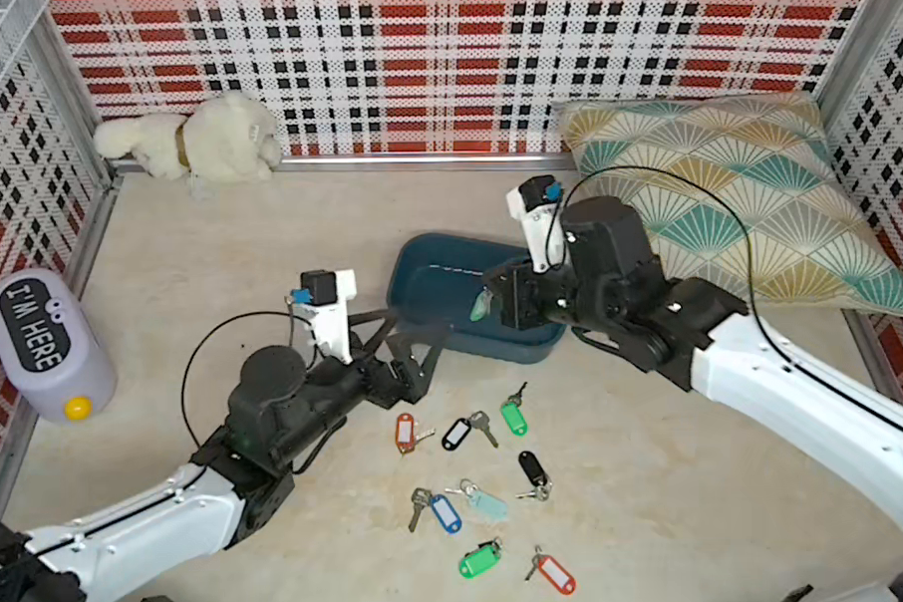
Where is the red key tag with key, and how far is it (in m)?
(551, 569), 0.820 m
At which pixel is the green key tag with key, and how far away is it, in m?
(510, 408), 0.951 m
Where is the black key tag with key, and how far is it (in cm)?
(527, 463), 90.2 cm
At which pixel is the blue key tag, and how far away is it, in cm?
(449, 520), 86.1 cm
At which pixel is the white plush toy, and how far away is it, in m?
(228, 136), 1.136 m
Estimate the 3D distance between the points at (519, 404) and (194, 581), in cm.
44.2
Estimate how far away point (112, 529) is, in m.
0.508
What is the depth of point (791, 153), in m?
1.016
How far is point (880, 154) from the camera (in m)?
1.068
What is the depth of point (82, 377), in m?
0.876
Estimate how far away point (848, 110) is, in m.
1.141
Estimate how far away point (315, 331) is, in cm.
70.7
